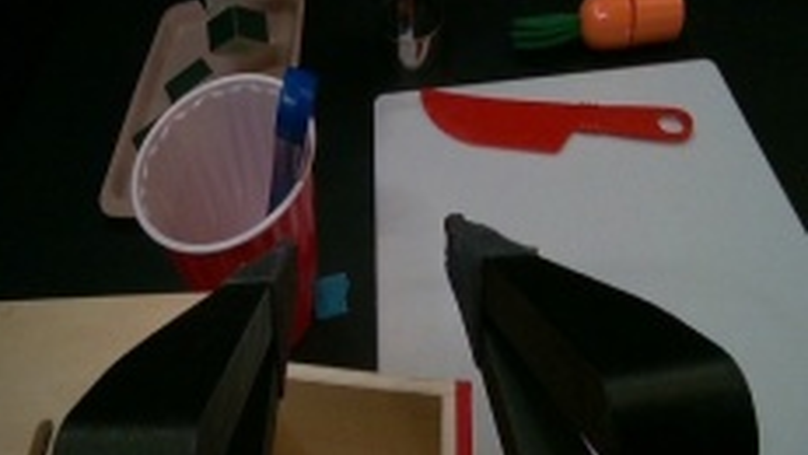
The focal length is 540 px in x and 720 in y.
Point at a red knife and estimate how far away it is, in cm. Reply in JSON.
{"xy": [487, 120], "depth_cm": 40.6}
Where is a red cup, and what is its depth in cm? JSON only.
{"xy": [201, 183], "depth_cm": 32.3}
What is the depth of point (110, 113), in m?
0.478
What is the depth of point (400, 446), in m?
0.241
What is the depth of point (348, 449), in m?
0.251
